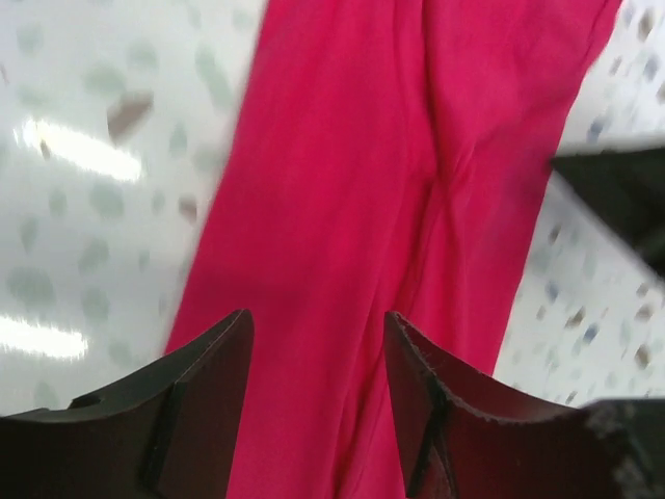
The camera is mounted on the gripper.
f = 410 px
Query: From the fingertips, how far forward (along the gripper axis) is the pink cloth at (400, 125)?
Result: Only counting the approach direction, the pink cloth at (400, 125) is forward of the fingertip plane by 0.126 m.
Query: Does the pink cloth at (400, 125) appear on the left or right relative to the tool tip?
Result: In the photo, the pink cloth at (400, 125) is found to the right of the gripper.
